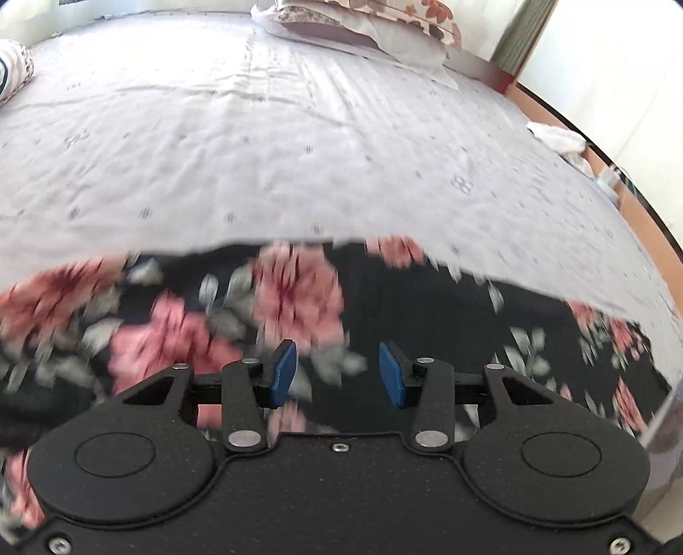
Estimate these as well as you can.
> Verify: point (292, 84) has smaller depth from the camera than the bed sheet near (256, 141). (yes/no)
No
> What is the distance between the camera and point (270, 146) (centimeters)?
About 38.7 centimeters
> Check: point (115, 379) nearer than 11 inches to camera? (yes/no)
Yes
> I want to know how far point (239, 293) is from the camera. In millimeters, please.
About 227 millimeters
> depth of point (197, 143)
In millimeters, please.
About 347 millimeters
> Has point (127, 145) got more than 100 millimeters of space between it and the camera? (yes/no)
Yes
